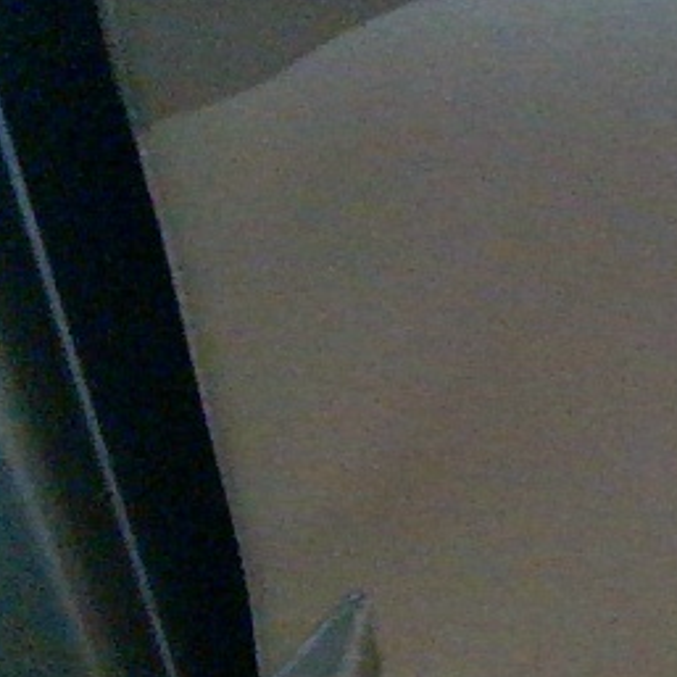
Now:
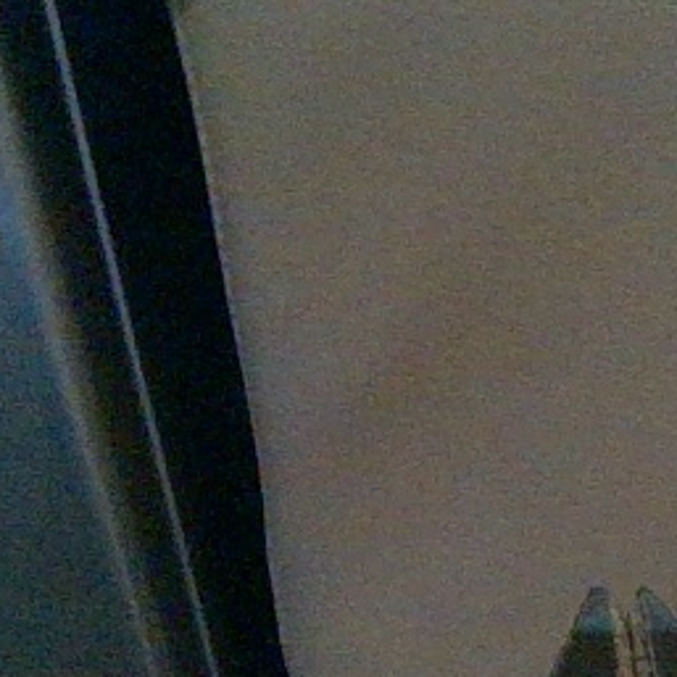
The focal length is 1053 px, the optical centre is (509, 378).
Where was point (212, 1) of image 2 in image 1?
[175, 119]
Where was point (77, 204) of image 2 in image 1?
[41, 329]
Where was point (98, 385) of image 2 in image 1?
[73, 509]
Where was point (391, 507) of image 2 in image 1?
[385, 609]
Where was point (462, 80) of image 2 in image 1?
[448, 192]
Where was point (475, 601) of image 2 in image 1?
out of view
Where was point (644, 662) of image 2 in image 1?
on the gripper
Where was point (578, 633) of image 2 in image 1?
on the gripper
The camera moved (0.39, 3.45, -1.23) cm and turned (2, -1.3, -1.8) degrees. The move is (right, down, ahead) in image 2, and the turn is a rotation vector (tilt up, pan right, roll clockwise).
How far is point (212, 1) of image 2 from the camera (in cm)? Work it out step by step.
In image 1: (175, 119)
Lens distortion: small
Corrected for the turn = (175, 119) rotated by (-2, 1.3, 1.8) degrees = (211, 149)
Disparity in y = 149 - 1 = 148 px
Pixels from centre = 149 - 378 = -229 px
Depth = (focal length · move down - pixels from centre · move ahead) / disparity = (1053 · 3.45 - (-229) · (-1.23)) / 148 = (3632.85 - 281.67) / 148 = 3351.18 / 148 = 22.6 cm
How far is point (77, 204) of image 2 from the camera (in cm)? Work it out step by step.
In image 1: (41, 329)
Lens distortion: small
Corrected for the turn = (41, 329) rotated by (-2, 1.3, 1.8) degrees = (71, 352)
Disparity in y = 352 - 204 = 148 px
Pixels from centre = 352 - 378 = -26 px
Depth = (focal length · move down - pixels from centre · move ahead) / disparity = (1053 · 3.45 - (-26) · (-1.23)) / 148 = (3632.85 - 31.98) / 148 = 3600.87 / 148 = 24.3 cm
